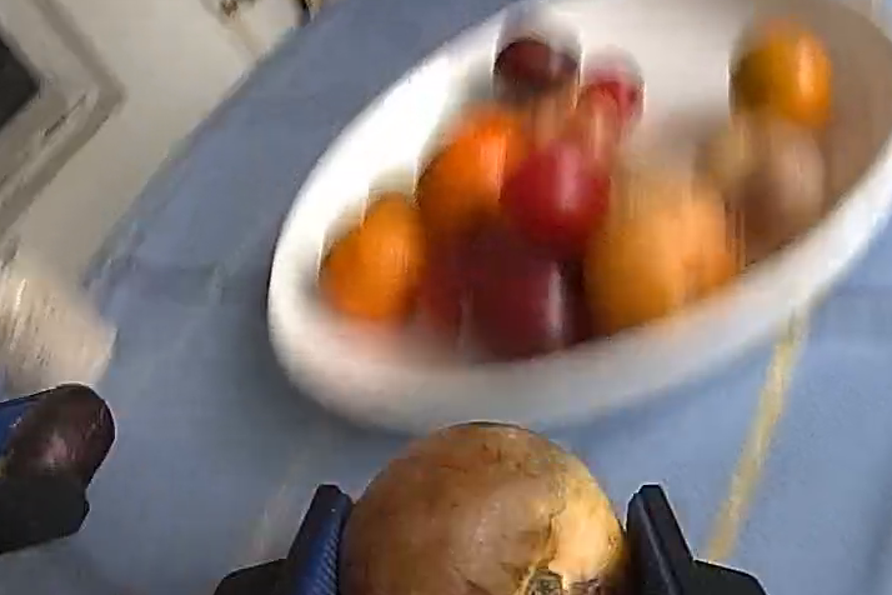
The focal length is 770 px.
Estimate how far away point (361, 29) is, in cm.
61.3
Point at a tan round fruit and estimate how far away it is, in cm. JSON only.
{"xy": [485, 550], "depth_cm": 9.8}
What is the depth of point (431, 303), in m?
0.248
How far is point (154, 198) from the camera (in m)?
0.551
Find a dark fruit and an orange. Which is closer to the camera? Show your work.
Dark fruit: at (554, 195), depth: about 20.5 cm
Orange: at (374, 268), depth: about 26.1 cm
Depths: 20.5 < 26.1
Answer: dark fruit
